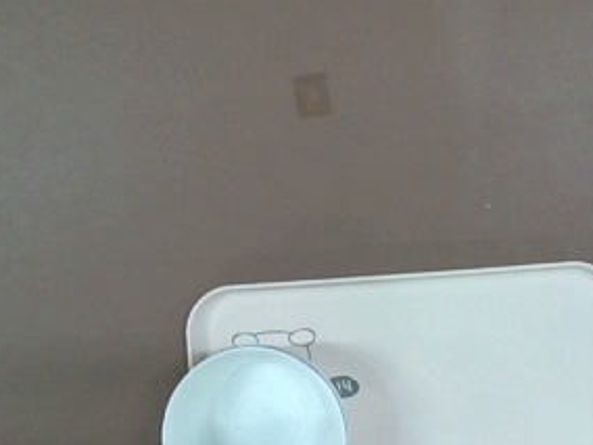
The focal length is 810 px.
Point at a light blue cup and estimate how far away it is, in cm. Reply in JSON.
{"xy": [251, 429], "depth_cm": 56.4}
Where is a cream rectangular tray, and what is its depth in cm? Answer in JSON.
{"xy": [479, 381], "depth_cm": 57.4}
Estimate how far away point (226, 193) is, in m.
0.573
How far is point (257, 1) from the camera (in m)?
0.565
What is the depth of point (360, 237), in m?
0.573
